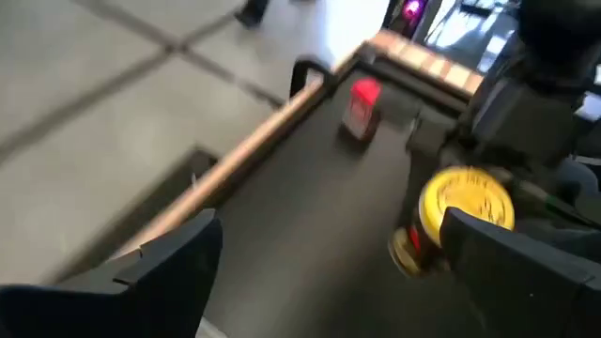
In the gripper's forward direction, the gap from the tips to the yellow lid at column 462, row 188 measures 7 cm.
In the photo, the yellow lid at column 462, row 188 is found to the right of the gripper.
